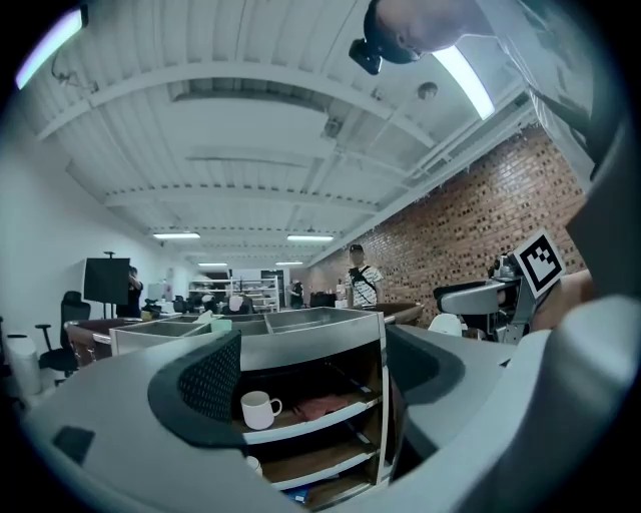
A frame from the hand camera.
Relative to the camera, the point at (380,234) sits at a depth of 3.39 m.
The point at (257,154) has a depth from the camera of 1.44 m.
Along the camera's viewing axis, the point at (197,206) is 2.58 m out.
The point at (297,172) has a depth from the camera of 2.19 m.
